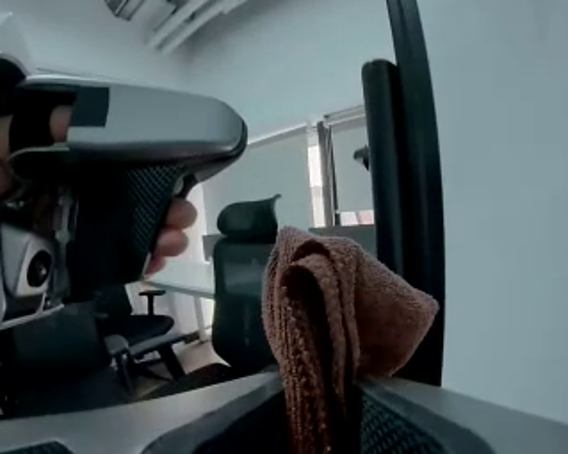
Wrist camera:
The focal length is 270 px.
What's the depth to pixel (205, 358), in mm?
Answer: 2093 mm
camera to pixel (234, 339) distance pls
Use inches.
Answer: 44.2 in
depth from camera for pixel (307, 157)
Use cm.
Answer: 193.3 cm
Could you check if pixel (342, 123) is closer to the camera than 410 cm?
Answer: yep
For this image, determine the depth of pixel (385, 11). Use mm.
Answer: 1396 mm
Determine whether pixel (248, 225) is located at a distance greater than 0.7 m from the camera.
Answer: yep
